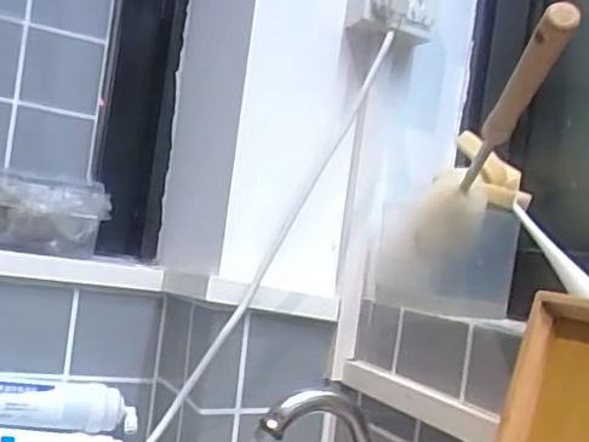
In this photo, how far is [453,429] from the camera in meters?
0.57

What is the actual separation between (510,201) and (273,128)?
0.24m

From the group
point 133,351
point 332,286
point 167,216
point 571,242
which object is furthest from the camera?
point 167,216

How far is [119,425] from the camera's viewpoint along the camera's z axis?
764mm

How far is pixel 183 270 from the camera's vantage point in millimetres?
842

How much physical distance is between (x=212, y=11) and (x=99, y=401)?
1.633 feet

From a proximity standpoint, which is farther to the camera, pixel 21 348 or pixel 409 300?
pixel 21 348

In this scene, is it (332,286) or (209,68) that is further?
(209,68)

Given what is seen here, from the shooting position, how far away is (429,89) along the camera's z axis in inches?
31.56

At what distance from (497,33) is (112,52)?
1.642ft

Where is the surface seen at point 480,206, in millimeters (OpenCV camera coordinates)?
(168, -13, 626)

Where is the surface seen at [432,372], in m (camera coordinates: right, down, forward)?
(0.123, 0.135, 0.612)

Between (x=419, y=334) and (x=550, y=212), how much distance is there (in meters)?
0.19

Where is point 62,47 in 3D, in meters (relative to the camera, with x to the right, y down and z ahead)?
(-0.305, -0.228, 0.924)

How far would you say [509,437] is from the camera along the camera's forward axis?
1.286 feet

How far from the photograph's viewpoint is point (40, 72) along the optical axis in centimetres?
91.7

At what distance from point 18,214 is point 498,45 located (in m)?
0.57

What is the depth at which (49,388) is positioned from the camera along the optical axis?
728 millimetres

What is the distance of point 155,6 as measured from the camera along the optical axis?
3.225ft

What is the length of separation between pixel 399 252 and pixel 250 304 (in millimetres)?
175

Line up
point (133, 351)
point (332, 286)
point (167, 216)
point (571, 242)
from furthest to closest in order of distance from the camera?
point (167, 216)
point (133, 351)
point (332, 286)
point (571, 242)

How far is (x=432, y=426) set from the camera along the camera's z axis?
597 millimetres

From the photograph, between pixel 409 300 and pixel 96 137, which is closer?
pixel 409 300
